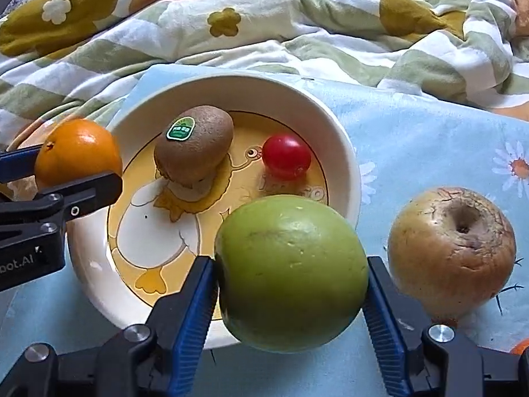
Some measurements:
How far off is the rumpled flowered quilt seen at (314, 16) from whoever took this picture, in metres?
0.617 m
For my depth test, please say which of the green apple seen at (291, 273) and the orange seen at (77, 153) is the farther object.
the orange
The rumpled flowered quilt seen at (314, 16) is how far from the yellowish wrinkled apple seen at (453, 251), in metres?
0.579 m
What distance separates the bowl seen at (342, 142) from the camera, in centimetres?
21.8 cm
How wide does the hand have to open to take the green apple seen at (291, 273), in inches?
1.8 in
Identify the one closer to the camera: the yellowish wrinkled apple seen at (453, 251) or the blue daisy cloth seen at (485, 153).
the yellowish wrinkled apple
